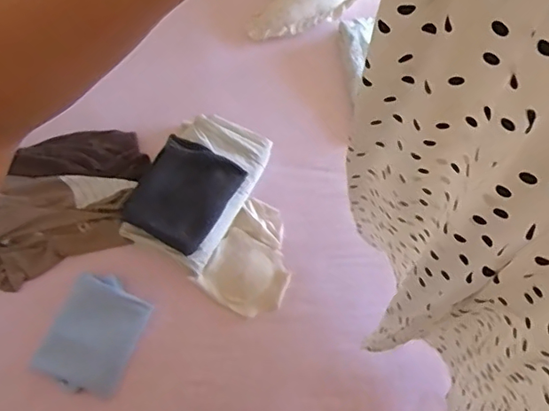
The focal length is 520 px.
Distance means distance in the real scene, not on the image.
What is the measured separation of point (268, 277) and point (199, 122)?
0.37 metres

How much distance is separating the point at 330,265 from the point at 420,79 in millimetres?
666

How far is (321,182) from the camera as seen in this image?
113.7cm

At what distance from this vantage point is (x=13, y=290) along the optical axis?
1.07 m

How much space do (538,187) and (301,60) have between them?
1.00 m

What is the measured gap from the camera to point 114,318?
0.99m

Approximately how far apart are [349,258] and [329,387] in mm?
254

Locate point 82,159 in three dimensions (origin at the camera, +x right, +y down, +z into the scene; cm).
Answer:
(-42.1, -10.0, 113.6)

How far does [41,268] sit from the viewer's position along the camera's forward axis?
41.80 inches

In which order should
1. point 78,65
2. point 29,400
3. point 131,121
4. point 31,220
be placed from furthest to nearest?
point 131,121 > point 31,220 > point 29,400 > point 78,65

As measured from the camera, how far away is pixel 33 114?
0.28 m

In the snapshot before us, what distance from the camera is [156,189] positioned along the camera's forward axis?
1031 mm

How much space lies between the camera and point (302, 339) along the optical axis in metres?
1.00

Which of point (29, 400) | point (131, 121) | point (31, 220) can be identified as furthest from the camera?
point (131, 121)

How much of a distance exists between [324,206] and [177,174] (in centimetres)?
31.7

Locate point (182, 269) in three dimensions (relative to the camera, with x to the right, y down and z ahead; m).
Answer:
(-0.185, 0.129, 1.037)

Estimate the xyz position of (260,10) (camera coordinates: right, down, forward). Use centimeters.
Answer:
(-3.5, -48.6, 128.0)

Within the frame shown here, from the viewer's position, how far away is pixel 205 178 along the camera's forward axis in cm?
105.1

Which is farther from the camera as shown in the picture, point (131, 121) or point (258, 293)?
point (131, 121)

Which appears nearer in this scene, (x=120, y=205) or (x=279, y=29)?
(x=120, y=205)

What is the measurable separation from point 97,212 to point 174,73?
1.204 ft

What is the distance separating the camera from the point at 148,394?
3.124 ft

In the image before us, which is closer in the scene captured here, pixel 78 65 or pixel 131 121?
pixel 78 65
